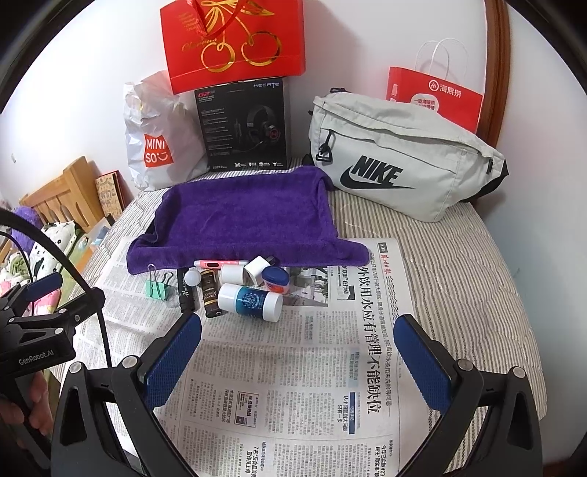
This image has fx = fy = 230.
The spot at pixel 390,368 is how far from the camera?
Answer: 21.8 cm
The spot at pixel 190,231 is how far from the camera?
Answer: 38.9 cm
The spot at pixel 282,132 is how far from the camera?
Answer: 46.7 cm
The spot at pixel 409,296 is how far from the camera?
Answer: 28.1 cm
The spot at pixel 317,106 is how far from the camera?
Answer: 38.5 cm
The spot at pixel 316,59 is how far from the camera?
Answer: 39.8 cm
